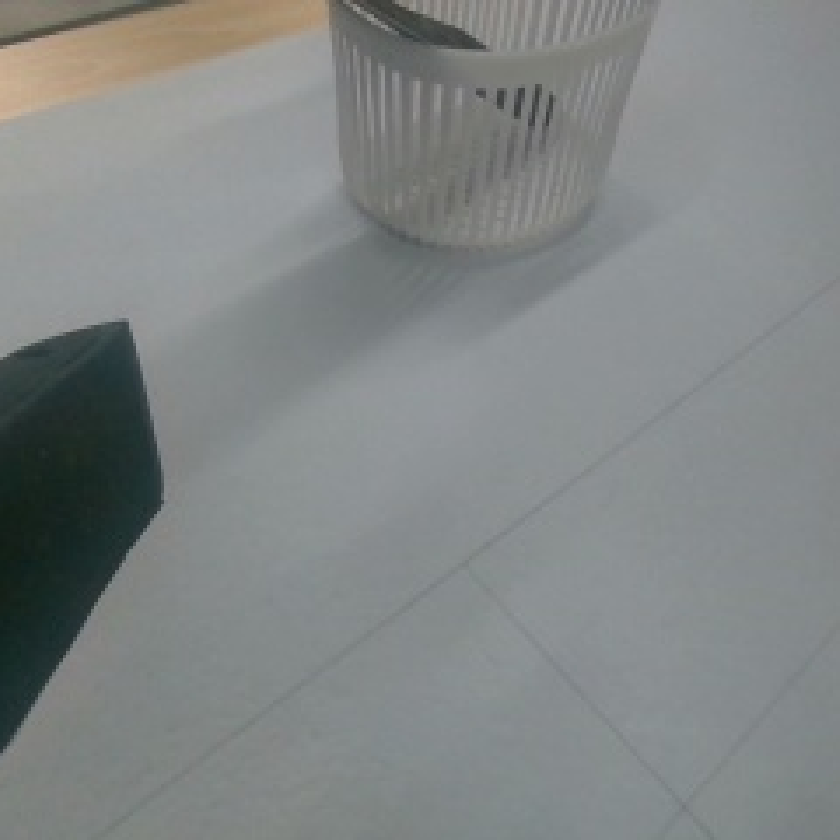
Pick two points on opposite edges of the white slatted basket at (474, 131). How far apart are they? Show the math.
True span ≈ 11.2 cm
Edge pixels: (341, 124), (617, 124)
Span in pixels = 617 - 341 = 276 px
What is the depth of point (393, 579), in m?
0.235
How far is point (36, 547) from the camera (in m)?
0.067
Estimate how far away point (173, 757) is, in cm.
19.7
